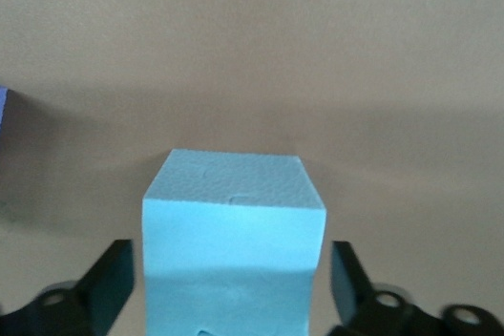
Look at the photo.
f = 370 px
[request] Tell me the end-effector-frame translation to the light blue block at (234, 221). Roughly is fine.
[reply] right by 4 millimetres, up by 36 millimetres, back by 45 millimetres
